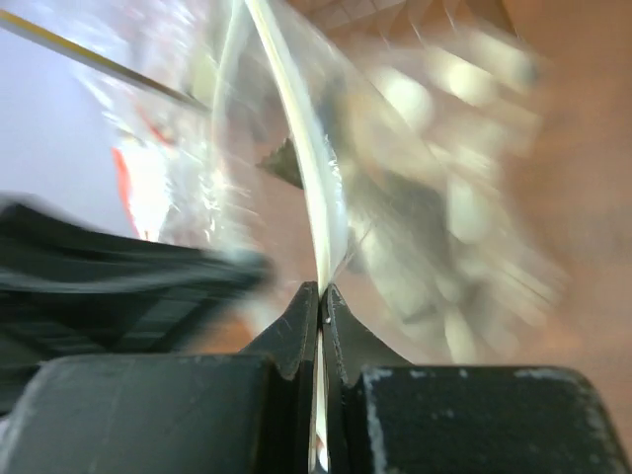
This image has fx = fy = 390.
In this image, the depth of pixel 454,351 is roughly 37.9 centimeters.
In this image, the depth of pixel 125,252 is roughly 17.6 centimeters.
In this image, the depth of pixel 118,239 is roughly 18.2 centimeters.
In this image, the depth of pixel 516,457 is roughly 2.9 centimeters.
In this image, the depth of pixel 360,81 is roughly 48.4 centimeters.
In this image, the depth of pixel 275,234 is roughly 54.3 centimeters.
